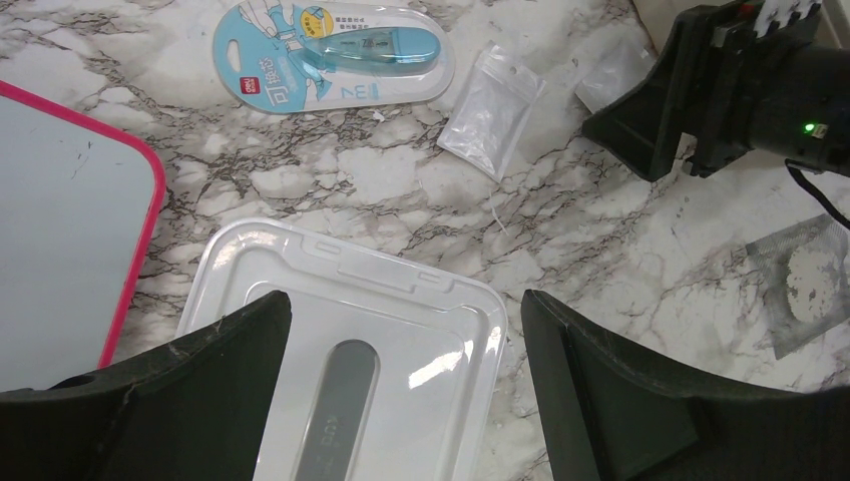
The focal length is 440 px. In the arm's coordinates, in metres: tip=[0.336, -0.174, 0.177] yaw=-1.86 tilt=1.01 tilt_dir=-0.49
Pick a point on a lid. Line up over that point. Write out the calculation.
Lid: pixel (379, 410)
Where the gripper would land: (347, 297)
Gap right in the image ≈ 0.022 m
Gap up in the image ≈ -0.075 m
Image right, in the arm's axes = (cos(yaw), sin(yaw)) = (cos(-1.86), sin(-1.86)) = (-0.285, -0.958)
Image up, in the arm's axes = (-sin(yaw), cos(yaw)) = (0.958, -0.285)
Move = gap right · image right + gap up · image up = 0.022 · (-0.285, -0.958) + (-0.075) · (0.958, -0.285) = (-0.078, 0.000) m
Goal = tip + move = (0.336, -0.174) + (-0.078, 0.000) = (0.258, -0.174) m
Distance to move = √((-0.078)² + 0.000²) = 0.078 m
Lined up to begin with (within 0.02 m)? 0.078 ≥ 0.02, so no
